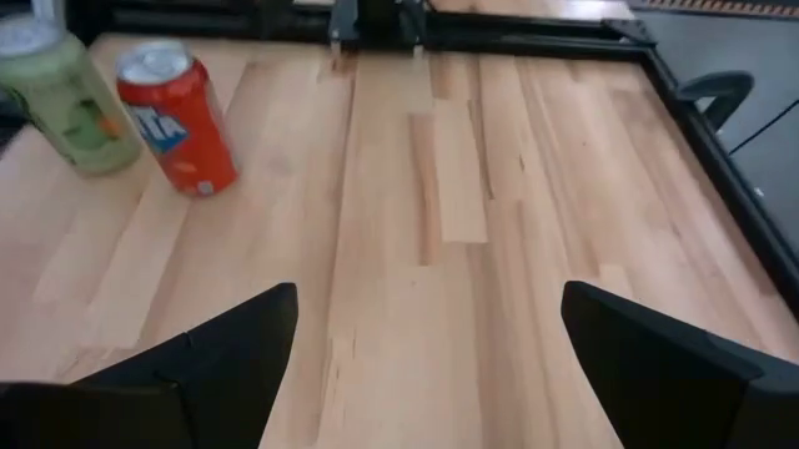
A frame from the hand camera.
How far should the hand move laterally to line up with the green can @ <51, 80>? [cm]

27.5 cm to the left

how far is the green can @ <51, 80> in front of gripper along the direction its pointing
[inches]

Approx. 9.1 in

